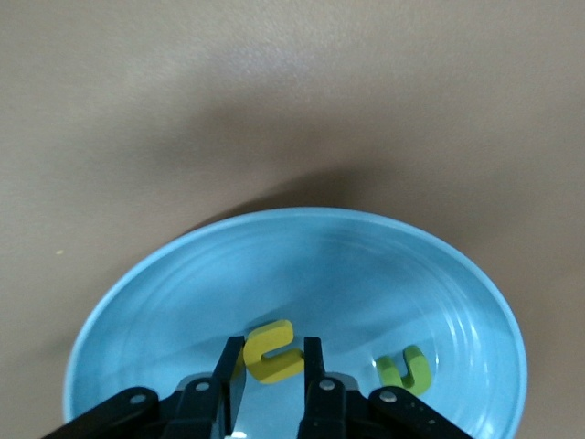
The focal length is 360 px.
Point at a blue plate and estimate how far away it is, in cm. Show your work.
Pixel: (360, 281)
Opposite edges: (95, 309), (518, 328)
Size in pixels = √((518 - 95)² + (328 - 309)²) = 423 px
Real size ≈ 16.3 cm
Distance = focal length · real size / size in pixels = 360 · 16.3 / 423 = 13.9 cm
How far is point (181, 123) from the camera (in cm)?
13.2
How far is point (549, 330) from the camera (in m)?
0.176
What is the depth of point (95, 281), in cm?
15.0
